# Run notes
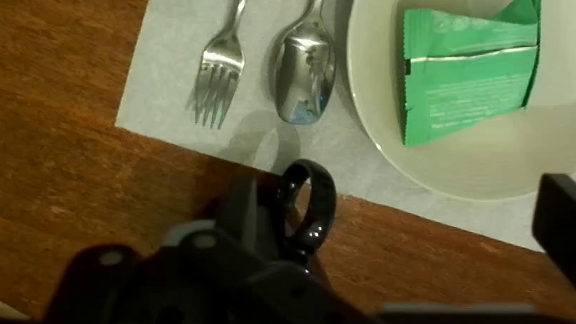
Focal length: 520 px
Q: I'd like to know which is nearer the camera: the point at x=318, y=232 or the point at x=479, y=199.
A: point at x=318, y=232
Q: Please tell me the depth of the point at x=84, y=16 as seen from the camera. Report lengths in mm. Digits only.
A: 301
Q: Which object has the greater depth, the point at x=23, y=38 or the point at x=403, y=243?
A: point at x=403, y=243
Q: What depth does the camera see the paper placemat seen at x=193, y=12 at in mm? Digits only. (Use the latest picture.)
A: 308
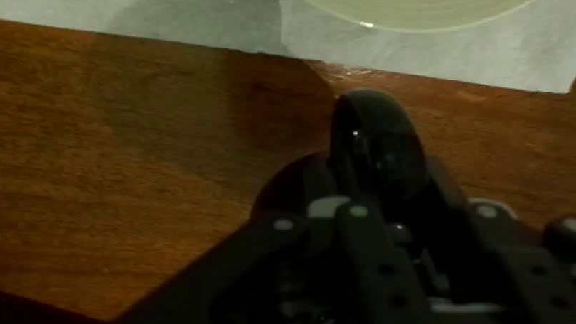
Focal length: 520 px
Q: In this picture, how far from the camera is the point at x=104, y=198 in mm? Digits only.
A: 299
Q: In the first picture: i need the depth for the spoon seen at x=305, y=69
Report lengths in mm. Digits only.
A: 309
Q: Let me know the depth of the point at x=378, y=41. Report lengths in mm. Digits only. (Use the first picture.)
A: 318
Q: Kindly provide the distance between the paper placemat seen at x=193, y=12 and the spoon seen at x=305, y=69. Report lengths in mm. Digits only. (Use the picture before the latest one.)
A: 75
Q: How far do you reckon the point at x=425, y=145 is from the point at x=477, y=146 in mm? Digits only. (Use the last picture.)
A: 35
